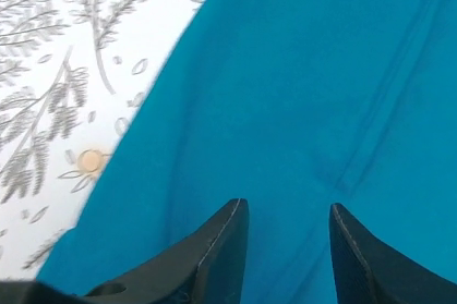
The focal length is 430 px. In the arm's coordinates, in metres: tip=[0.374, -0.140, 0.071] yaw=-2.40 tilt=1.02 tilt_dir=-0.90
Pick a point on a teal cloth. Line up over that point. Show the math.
Teal cloth: at (441, 89)
Where the gripper would land: (273, 211)
Offset right in the picture ≈ 0.085 m
Offset up in the picture ≈ 0.062 m
Picture right, in the arm's axes = (cos(yaw), sin(yaw)) = (cos(-2.40), sin(-2.40)) = (-0.737, -0.675)
Picture up, in the arm's axes = (-sin(yaw), cos(yaw)) = (0.675, -0.737)
Move = offset right · picture right + offset up · picture up = 0.085 · (-0.737, -0.675) + 0.062 · (0.675, -0.737) = (-0.021, -0.103) m
New position = tip + move = (0.374, -0.140) + (-0.021, -0.103) = (0.353, -0.243) m
Distance to move = √((-0.021)² + (-0.103)²) = 0.105 m
Lined up before the move (within 0.02 m)? 0.105 ≥ 0.02, so no
